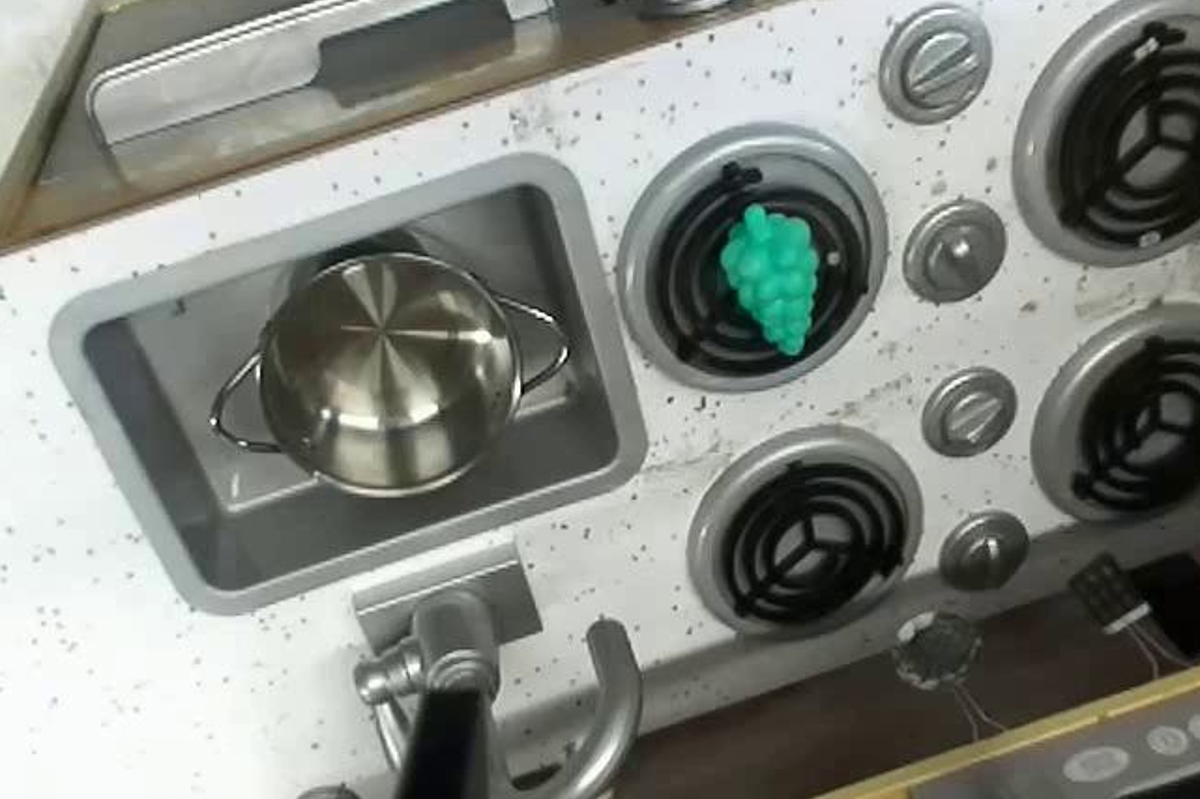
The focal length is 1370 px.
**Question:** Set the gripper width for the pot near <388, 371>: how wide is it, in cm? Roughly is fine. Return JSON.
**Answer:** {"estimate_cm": 13}

